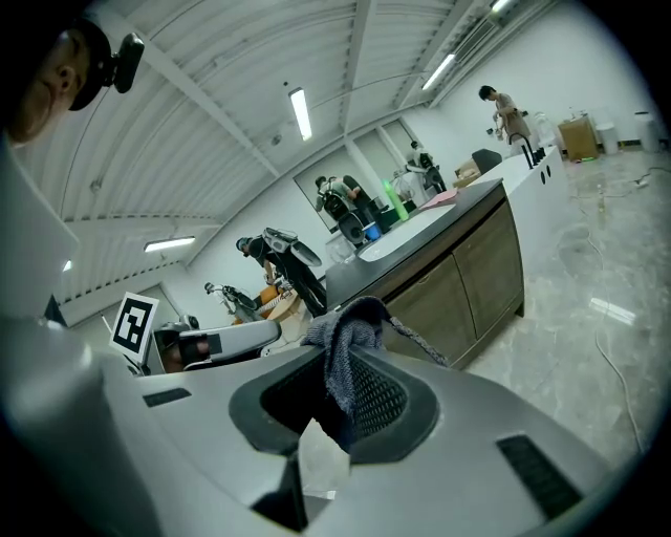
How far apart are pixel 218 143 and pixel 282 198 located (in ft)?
6.79

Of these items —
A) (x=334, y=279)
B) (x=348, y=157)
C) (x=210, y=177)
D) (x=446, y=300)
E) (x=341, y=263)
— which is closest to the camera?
(x=446, y=300)

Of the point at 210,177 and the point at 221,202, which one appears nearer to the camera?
the point at 210,177

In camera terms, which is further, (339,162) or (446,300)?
(339,162)

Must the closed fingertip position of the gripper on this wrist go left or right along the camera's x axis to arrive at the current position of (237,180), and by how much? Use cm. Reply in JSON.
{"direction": "left", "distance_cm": 196.7}

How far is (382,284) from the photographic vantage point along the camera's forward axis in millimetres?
413

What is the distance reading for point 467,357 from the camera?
1.730 ft

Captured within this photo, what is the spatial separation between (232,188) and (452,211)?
12.173 ft

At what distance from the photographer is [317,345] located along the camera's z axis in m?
0.10

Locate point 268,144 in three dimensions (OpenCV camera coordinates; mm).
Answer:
(-1189, -2169, 2306)

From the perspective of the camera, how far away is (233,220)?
11.760 ft

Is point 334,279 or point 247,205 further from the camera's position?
point 247,205

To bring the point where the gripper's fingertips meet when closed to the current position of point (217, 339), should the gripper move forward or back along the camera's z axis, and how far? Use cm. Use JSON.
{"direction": "forward", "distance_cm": 2.3}

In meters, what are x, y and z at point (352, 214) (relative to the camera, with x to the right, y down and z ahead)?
(0.230, -0.689, 2.069)

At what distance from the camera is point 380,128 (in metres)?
3.25

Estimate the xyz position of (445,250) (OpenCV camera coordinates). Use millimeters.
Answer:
(324, -46, 416)

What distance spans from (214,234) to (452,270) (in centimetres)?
476.6

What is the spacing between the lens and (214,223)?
315.0 centimetres

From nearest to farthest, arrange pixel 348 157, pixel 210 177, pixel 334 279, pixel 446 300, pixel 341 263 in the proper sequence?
pixel 446 300 < pixel 334 279 < pixel 341 263 < pixel 210 177 < pixel 348 157

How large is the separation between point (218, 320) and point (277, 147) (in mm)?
4826

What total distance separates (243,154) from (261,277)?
9.398 feet

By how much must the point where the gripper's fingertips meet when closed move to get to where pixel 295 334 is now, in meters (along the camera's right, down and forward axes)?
(-0.604, 0.978, 2.144)

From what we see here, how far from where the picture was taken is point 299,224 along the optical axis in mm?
3774

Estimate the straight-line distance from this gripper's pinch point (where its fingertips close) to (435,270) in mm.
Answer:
443

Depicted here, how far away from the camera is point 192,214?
8.052 feet

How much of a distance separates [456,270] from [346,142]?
13.886 ft

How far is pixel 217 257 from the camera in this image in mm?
3719
